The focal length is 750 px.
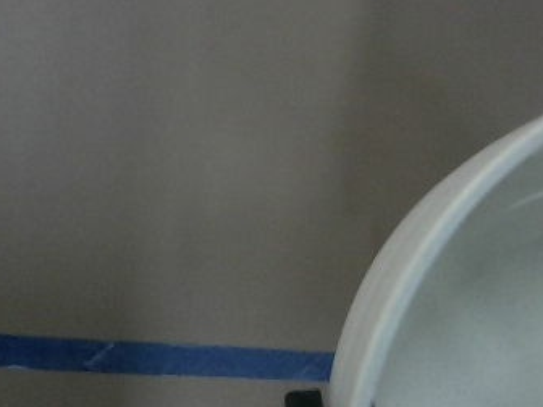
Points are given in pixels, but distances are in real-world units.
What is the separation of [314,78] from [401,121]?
2.9cm

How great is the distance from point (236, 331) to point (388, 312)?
82mm

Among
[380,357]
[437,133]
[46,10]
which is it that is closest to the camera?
[380,357]

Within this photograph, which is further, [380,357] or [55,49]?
[55,49]

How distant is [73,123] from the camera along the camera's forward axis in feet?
0.66

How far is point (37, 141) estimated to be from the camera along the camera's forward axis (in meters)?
0.20

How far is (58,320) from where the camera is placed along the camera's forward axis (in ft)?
0.70

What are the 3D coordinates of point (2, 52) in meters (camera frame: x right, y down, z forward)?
(-0.070, -0.039, 0.194)

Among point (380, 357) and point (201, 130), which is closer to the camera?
point (380, 357)

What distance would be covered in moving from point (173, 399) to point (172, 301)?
3.1cm

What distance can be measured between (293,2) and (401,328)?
3.67 inches

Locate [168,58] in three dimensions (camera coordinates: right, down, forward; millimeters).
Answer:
(-28, -39, 201)

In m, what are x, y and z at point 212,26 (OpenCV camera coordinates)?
(-0.016, -0.048, 0.201)

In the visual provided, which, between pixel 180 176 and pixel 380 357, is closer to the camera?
pixel 380 357

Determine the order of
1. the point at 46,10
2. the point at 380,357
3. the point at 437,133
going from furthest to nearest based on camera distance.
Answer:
the point at 437,133 > the point at 46,10 > the point at 380,357

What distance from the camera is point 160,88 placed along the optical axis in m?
0.20

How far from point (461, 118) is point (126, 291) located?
10.9 cm

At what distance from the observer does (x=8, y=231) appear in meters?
0.20

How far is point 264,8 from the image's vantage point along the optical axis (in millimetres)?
203

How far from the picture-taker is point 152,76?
20.2 cm

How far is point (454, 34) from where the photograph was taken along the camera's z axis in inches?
8.42

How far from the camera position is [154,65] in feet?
0.66
